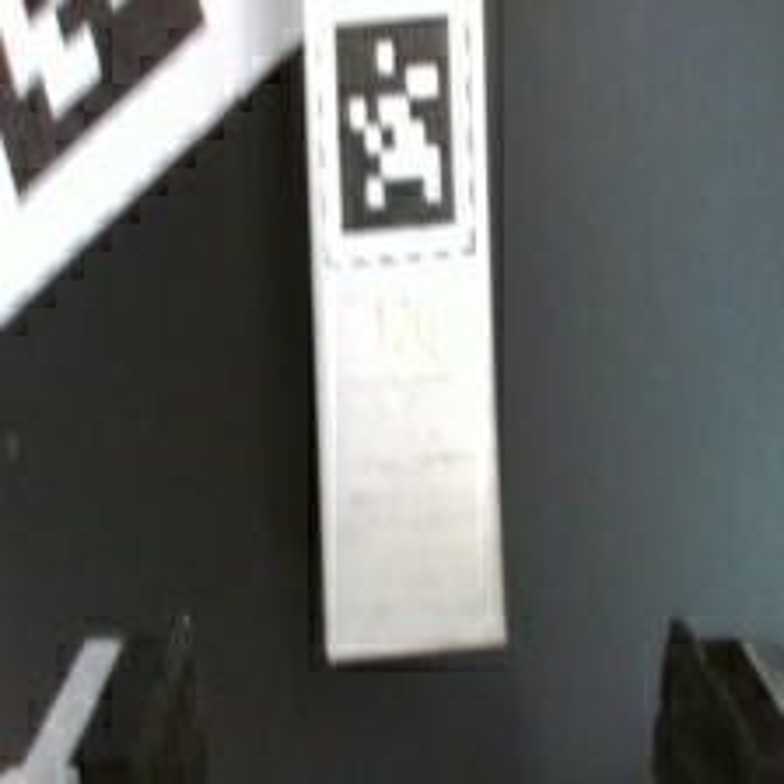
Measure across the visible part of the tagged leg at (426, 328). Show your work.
True span ≈ 3.0 cm
Opposite edges: (316, 332), (491, 327)
Span in pixels = √((491 − 316)² + (332 − 327)²) = 175 px
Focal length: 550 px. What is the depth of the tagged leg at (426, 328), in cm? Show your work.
Distance from the camera = focal length × true span ÷ span in pixels = 550 × 3.0 ÷ 175 = 9.4 cm
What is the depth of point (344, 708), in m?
0.124
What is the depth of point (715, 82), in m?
0.123
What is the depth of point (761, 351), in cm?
12.4
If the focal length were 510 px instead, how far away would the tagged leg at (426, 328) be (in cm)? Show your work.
Distance from the camera = focal length × true span ÷ span in pixels = 510 × 3.0 ÷ 175 = 8.7 cm
